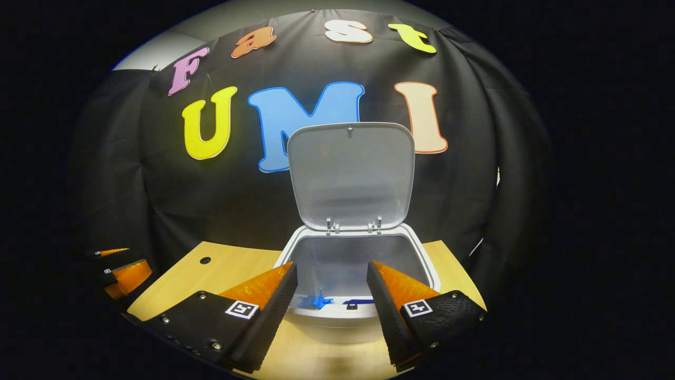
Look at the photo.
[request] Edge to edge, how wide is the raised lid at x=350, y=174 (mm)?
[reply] approximately 199 mm
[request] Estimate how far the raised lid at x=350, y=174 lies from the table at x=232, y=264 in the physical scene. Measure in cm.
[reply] approximately 58.5 cm
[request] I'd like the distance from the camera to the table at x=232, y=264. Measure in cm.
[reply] approximately 50.0 cm
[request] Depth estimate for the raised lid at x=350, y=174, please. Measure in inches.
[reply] approximately 10.1 in
